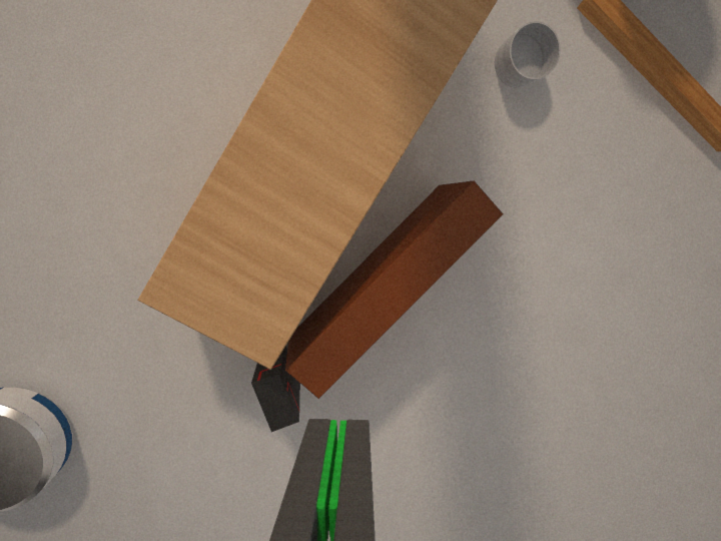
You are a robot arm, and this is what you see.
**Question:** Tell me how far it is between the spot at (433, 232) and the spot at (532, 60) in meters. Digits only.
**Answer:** 0.175

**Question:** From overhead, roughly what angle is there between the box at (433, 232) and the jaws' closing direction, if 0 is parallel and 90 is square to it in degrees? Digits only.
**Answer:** 45

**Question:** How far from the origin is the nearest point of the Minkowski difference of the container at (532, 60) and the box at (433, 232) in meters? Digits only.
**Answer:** 0.094

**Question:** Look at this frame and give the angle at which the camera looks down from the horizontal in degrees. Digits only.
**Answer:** 78

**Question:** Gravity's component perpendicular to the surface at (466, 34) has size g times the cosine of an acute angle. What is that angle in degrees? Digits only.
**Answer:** 0

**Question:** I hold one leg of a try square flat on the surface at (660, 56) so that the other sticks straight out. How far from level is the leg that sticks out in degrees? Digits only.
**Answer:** 90

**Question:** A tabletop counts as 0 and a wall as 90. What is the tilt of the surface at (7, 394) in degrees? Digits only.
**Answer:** 90

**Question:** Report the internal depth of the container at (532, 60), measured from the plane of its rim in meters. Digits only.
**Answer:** 0.021

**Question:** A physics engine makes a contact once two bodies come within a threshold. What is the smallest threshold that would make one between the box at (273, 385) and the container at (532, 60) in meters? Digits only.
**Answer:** 0.272

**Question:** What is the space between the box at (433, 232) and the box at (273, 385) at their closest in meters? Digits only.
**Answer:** 0.006

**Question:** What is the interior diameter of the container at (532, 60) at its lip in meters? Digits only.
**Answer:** 0.037

